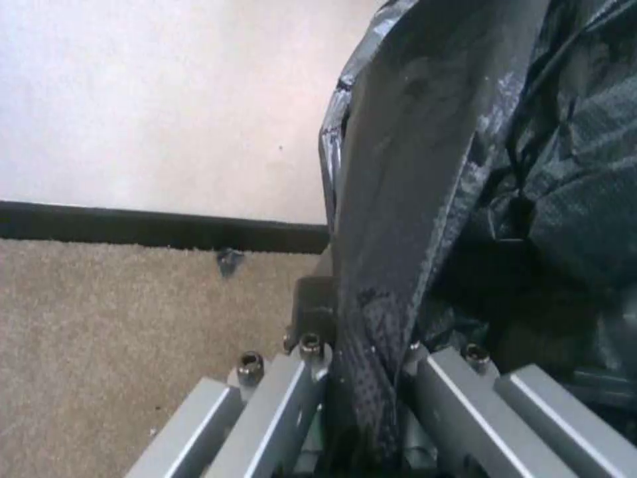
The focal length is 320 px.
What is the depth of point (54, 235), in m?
0.49
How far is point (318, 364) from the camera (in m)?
0.10
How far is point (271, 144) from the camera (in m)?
0.46
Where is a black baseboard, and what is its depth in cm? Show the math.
Position in the image: (23, 220)
Endpoints: (162, 246), (165, 213)
Size in the image = sqrt((165 - 162)^2 + (246 - 213)^2) = 33 px
Physical size: about 5.0 cm
Distance = focal length * physical size / size in the image = 320 * 5.0 / 33 = 48.5 cm
